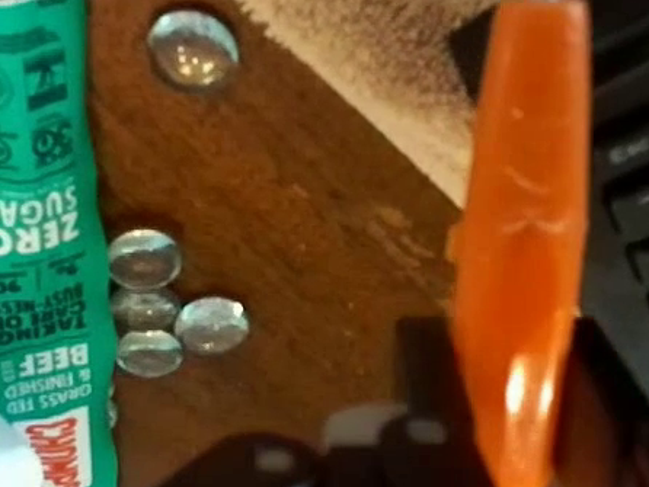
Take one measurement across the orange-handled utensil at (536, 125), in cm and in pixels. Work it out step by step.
Real span ≈ 1.6 cm
Endpoints: (475, 119), (590, 132)
Span in the image = sqrt((590 - 475)^2 + (132 - 119)^2) = 116 px
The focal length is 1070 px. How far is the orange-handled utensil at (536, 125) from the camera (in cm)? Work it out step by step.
Distance = focal length * real span / span in the image = 1070 * 1.6 / 116 = 14.8 cm
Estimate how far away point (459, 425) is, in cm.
13.0
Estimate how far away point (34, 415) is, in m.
0.28
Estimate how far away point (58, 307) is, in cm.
25.2
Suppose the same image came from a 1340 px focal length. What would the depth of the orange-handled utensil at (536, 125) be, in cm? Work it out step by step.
Distance = focal length * real span / span in the image = 1340 * 1.6 / 116 = 18.5 cm
